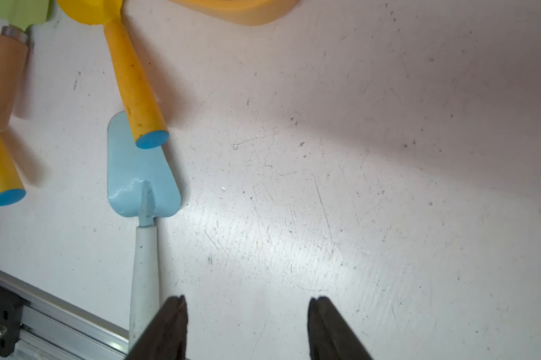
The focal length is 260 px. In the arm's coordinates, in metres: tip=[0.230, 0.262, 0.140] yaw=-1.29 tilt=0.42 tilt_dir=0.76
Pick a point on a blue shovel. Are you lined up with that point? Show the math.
Blue shovel: at (144, 181)
Going straight down, the gripper lands at: (285, 211)
Error right in the image ≈ -0.125 m
Error up in the image ≈ 0.021 m
Image right, in the arm's axes = (cos(yaw), sin(yaw)) = (cos(-1.29), sin(-1.29)) = (0.277, -0.961)
Image up, in the arm's axes = (-sin(yaw), cos(yaw)) = (0.961, 0.277)
Move = error right × image right + error up × image up = -0.125 × (0.277, -0.961) + 0.021 × (0.961, 0.277) = (-0.014, 0.126) m
New position = tip + move = (0.230, 0.262) + (-0.014, 0.126) = (0.216, 0.388) m
Distance to move = √((-0.014)² + 0.126²) = 0.127 m
Lined up (within 0.02 m)? 0.127 ≥ 0.02, so no
